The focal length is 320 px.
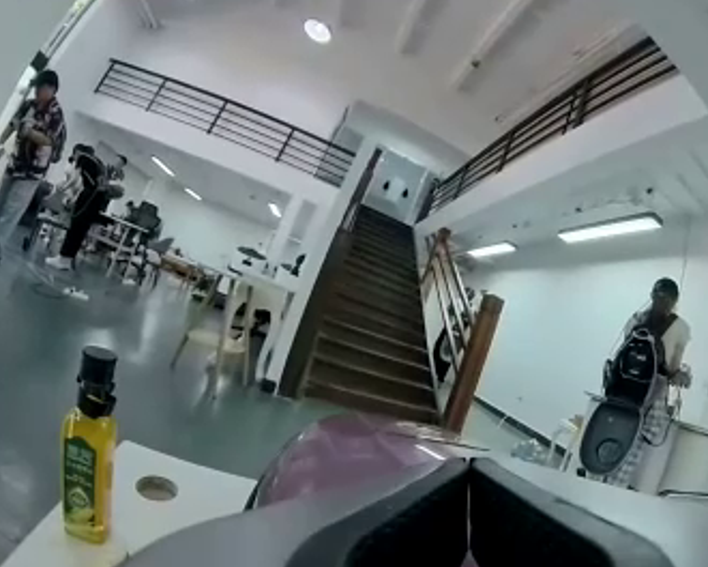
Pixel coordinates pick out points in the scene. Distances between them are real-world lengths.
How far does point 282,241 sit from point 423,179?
4009mm

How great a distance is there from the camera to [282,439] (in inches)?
70.86

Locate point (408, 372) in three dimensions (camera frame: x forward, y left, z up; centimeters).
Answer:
(309.7, -50.9, -87.8)

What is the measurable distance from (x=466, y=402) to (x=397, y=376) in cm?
71.4

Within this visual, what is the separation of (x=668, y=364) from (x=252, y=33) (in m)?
8.68

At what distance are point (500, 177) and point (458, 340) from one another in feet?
6.45

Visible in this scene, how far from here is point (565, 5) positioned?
11.773 ft

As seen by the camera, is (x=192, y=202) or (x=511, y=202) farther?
(x=192, y=202)

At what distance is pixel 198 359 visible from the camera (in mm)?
2668

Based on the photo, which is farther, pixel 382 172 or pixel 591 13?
pixel 382 172

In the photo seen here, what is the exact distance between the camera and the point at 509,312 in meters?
4.27

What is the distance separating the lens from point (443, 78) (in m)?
6.80

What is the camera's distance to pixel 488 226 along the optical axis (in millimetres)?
4200

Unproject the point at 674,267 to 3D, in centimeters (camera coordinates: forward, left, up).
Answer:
(194.0, -277.2, 19.0)

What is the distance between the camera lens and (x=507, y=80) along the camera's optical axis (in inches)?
225.84

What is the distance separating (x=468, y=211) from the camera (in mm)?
3985

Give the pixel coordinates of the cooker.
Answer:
(357, 447)

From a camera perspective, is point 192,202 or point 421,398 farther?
point 192,202
